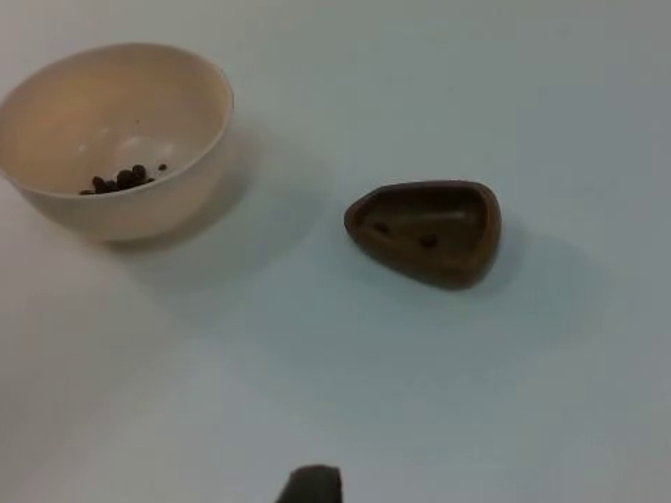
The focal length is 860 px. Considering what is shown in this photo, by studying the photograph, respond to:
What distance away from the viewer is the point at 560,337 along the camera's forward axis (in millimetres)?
466

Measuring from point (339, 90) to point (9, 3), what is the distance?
312 mm

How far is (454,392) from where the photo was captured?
1.469ft

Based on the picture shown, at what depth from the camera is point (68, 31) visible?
2.361ft

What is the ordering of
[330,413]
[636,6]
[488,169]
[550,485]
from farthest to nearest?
1. [636,6]
2. [488,169]
3. [330,413]
4. [550,485]

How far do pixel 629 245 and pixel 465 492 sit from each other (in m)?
0.195

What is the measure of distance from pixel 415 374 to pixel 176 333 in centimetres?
13.9

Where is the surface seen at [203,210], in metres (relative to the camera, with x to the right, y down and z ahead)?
(-0.085, -0.026, 0.562)

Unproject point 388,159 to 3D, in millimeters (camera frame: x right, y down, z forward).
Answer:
(36, -62, 583)

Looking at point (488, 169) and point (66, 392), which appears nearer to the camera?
point (66, 392)

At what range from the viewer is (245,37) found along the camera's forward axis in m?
0.698

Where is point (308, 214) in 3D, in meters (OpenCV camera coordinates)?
(-0.018, -0.023, 0.552)

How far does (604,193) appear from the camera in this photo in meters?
0.543

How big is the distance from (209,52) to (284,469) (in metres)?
0.377

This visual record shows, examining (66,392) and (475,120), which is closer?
(66,392)

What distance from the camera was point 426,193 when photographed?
0.523 meters

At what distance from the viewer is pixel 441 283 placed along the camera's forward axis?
495 mm

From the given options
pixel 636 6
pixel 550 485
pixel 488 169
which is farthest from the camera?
pixel 636 6

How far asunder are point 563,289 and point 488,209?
6.4 cm

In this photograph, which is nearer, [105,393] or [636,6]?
[105,393]

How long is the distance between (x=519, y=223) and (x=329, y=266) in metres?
0.122

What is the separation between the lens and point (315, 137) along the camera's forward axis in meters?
0.606

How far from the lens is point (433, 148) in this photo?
1.927 ft
